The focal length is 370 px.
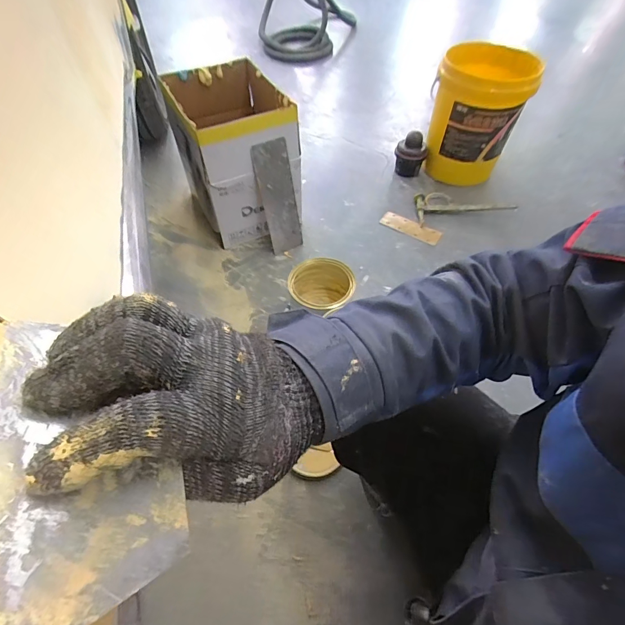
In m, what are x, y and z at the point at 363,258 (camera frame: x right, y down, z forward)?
(0.154, -0.163, 1.109)

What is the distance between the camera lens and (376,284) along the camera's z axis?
1051mm

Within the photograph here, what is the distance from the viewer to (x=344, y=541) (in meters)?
0.687

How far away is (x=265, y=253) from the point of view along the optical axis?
1.125 metres

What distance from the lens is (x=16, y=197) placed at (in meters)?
0.441

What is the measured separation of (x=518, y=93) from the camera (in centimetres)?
104.3

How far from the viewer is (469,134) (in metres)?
1.159

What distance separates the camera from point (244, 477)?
17.7 cm

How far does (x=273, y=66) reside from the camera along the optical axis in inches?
83.33

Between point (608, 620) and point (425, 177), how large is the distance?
1366mm

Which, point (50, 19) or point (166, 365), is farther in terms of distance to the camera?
point (50, 19)

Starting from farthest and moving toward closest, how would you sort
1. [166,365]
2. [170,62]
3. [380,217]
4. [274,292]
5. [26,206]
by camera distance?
[170,62] > [380,217] > [274,292] > [26,206] > [166,365]

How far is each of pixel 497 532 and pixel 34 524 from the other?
0.273 m

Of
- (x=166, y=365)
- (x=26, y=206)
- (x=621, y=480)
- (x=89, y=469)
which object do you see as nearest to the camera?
(x=89, y=469)

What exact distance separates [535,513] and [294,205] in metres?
0.973

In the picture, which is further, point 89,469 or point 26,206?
point 26,206

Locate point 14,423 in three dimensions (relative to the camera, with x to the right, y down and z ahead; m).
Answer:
(-0.128, 0.048, 0.156)

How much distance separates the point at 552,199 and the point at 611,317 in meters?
1.240

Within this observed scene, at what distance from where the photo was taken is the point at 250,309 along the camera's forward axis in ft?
3.280

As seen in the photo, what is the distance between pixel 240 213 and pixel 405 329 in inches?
35.28

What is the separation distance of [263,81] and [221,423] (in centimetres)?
111.6

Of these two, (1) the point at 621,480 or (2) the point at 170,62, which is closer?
(1) the point at 621,480

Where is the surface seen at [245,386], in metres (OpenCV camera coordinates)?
(-0.035, 0.038, 0.187)
